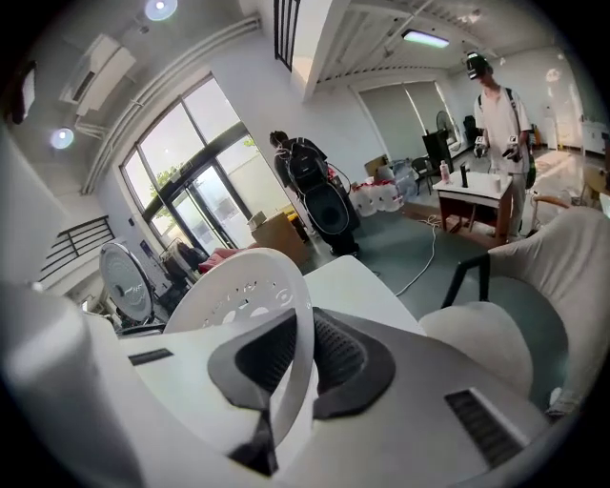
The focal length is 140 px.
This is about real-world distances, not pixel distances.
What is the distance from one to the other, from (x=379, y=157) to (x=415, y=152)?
3.709ft

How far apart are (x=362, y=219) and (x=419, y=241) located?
112.4cm

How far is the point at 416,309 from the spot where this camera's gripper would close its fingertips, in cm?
110.9

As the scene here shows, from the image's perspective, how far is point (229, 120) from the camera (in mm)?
2339

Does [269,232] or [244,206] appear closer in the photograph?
[269,232]

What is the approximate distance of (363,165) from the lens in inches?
107.30

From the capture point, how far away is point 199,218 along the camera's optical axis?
2.91 meters

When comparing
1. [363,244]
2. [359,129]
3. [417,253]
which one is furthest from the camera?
[359,129]

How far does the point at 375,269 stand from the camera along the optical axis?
1.33 metres

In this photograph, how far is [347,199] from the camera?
2014mm

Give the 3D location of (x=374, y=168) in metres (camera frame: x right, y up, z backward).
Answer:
(1.489, 1.547, -2.750)

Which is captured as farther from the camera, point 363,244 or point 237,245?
point 237,245

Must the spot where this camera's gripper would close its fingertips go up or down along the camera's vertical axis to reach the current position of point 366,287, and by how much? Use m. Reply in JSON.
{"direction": "down", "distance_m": 0.061}

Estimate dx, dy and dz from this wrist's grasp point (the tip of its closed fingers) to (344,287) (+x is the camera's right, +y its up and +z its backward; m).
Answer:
(0.110, -0.071, -0.251)

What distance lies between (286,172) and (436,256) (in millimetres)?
1602

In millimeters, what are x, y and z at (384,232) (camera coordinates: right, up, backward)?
(1044, 103, -1752)

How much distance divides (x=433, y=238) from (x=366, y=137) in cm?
254.3

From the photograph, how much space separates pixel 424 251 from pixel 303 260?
155.4 cm

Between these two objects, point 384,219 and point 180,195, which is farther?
point 180,195

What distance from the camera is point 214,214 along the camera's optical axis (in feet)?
9.67

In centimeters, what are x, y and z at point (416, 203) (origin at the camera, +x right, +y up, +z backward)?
(196.0, 63.8, -211.5)

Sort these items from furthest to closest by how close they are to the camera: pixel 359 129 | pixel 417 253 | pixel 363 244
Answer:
pixel 359 129 → pixel 363 244 → pixel 417 253

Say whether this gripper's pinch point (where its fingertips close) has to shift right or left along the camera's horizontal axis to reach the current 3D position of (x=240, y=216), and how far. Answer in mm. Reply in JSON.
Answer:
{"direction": "left", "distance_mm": 1442}

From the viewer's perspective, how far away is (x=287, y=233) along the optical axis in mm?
1964

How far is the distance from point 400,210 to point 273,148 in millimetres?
2566

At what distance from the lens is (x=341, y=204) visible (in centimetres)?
136.7

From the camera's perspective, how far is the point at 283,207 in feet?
10.25
